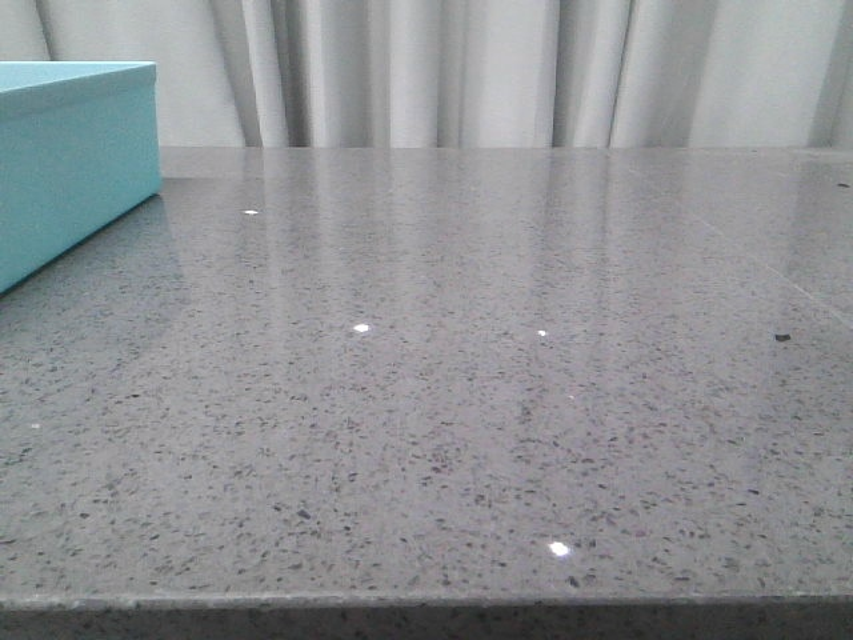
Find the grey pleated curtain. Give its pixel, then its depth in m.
(235, 74), 0.788 m
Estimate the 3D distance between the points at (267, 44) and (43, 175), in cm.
40.8
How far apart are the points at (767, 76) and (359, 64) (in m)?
0.473
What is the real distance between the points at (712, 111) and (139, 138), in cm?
64.4
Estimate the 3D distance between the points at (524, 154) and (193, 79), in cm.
37.5
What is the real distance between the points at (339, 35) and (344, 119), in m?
0.090
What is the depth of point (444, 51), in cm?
78.6
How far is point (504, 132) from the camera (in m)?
0.750
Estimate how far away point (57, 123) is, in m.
0.384
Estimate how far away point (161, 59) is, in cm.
70.8
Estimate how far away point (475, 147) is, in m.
0.783
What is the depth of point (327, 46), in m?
0.725
